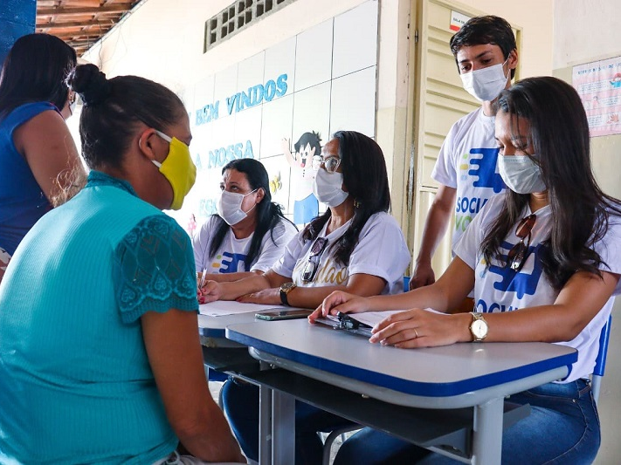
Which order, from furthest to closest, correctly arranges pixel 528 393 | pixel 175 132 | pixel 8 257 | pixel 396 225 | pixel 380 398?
pixel 396 225 → pixel 8 257 → pixel 528 393 → pixel 175 132 → pixel 380 398

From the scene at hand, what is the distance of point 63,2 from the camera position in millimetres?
6077

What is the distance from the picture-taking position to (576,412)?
1.16 meters

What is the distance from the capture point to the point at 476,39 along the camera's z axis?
6.57 ft

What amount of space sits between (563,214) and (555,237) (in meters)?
0.06

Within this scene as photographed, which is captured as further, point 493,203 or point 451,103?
point 451,103

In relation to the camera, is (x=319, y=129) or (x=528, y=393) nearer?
(x=528, y=393)

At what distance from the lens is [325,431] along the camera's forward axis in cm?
164

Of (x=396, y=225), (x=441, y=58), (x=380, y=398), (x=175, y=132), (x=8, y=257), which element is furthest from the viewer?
(x=441, y=58)

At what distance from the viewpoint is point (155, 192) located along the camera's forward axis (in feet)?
3.32

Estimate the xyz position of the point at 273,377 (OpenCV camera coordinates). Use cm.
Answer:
(-8, 33, 127)

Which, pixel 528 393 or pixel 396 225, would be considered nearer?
pixel 528 393

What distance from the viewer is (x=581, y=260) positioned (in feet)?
3.88

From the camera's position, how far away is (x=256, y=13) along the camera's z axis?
4.52m

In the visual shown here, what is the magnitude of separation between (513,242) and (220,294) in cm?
105

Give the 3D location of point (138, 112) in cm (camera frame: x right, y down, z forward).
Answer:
(-30, -21, 98)

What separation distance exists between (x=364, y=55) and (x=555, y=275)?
2436mm

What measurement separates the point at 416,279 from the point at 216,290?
71cm

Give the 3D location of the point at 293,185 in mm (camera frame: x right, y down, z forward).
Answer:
(-123, -332, 3945)

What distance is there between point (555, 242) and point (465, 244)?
32 cm

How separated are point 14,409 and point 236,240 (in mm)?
1770

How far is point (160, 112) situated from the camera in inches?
39.6

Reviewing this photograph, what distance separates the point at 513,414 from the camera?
979 millimetres
